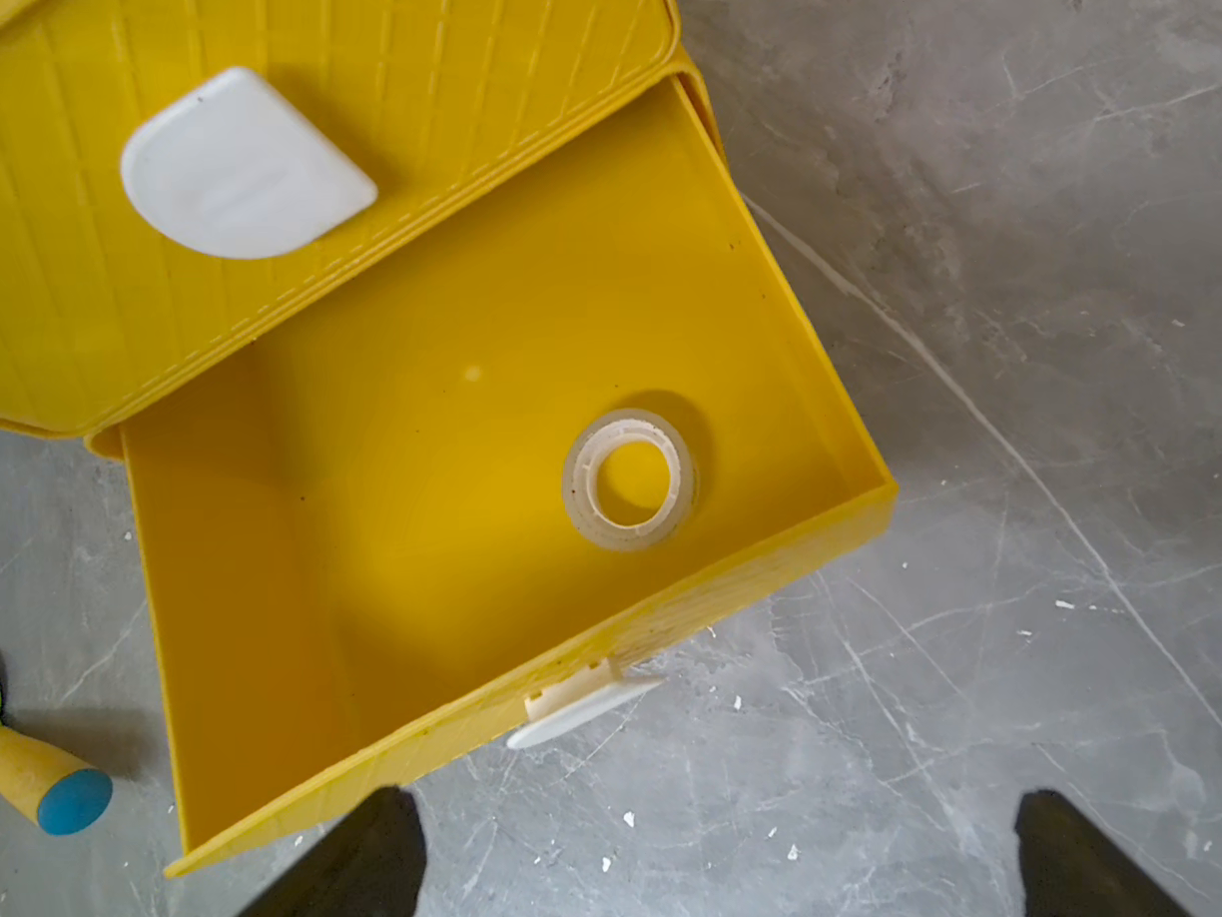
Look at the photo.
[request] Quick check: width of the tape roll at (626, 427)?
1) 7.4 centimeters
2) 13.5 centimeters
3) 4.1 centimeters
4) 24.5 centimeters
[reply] 3) 4.1 centimeters
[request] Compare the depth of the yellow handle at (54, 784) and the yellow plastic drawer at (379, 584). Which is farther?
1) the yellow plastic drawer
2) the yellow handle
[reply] 2) the yellow handle
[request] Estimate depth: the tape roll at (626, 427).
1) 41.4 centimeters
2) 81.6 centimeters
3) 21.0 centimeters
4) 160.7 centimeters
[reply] 3) 21.0 centimeters
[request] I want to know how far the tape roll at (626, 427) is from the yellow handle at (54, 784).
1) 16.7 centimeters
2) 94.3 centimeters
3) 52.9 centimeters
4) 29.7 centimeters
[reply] 4) 29.7 centimeters
